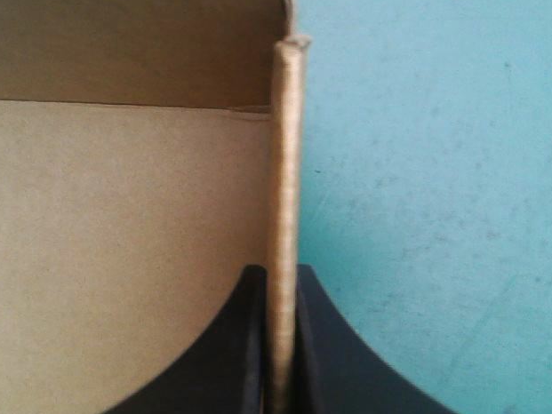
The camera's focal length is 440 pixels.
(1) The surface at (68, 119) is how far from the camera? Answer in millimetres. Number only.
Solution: 148
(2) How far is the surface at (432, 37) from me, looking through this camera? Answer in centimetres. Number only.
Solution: 15.9
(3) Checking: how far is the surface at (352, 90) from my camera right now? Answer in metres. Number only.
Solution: 0.162
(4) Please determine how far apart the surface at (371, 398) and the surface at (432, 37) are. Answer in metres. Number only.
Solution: 0.136
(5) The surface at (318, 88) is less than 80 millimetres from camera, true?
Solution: no
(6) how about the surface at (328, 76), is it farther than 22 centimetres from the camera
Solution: no
